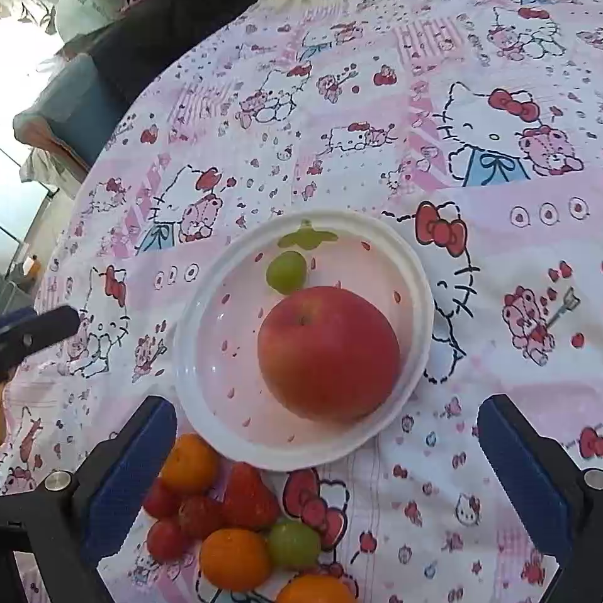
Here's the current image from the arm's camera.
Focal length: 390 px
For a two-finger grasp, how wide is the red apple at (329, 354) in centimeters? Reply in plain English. The span of the red apple at (329, 354) from edge to edge is 8.1 centimeters.
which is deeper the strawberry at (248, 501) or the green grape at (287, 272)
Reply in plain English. Measured from the camera, the farther of the strawberry at (248, 501) and the green grape at (287, 272) is the green grape.
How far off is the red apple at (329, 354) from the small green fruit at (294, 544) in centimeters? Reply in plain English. The segment joining the small green fruit at (294, 544) and the red apple at (329, 354) has a length of 11.1 centimeters.
